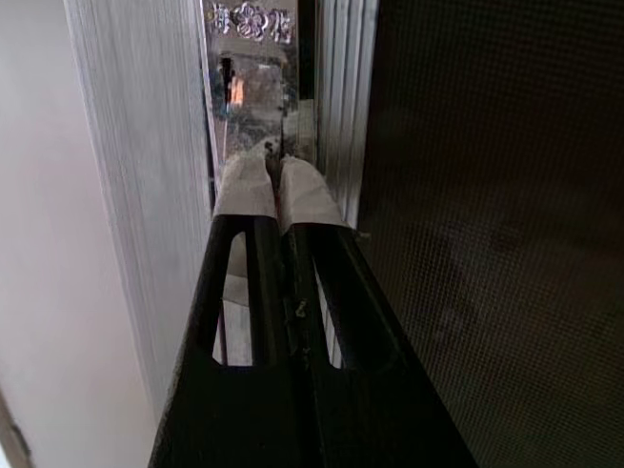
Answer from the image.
[request] Is the spot at (48, 91) nearer than 73 centimetres to the camera or not? Answer yes or no.
[reply] Yes
[request] For this image, determine the depth of the shiny metal latch plate at (256, 59). [centimetres] Round it. Digits only.
[reply] 12
[request] Which of the spot at (274, 68) and the spot at (63, 426) is at the front, depth-wise?
[reply] spot at (274, 68)
[request] Estimate depth: the spot at (69, 290). [centimetres] Round it. Digits only.
[reply] 71
[request] What's the distance from my viewpoint to the spot at (85, 428) (centimetres)? Round it. Digits only.
[reply] 94
[request] how far away is the spot at (228, 104) from the camera in this shot
[centimetres] Round it. Digits only.
[reply] 13
[request] Between the spot at (63, 426) and the shiny metal latch plate at (256, 59), how far is it (centimetres)? Round it. Digits only.
[reply] 103
[request] Measure how far the spot at (85, 428) and the spot at (19, 144) are from each other. [centimetres] Round it. Digits only.
[reply] 53
